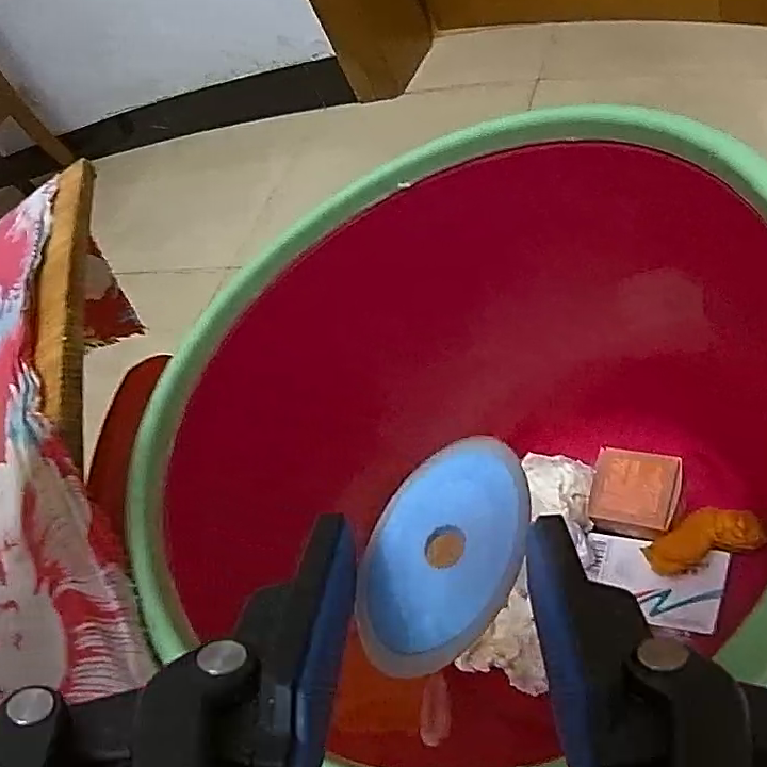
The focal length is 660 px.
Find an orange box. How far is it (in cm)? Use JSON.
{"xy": [638, 489], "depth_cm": 35.7}
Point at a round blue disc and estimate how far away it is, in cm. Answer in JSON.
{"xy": [443, 556], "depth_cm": 12.6}
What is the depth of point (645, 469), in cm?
36.1
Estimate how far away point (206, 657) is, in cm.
7.5
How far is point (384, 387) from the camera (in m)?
0.332
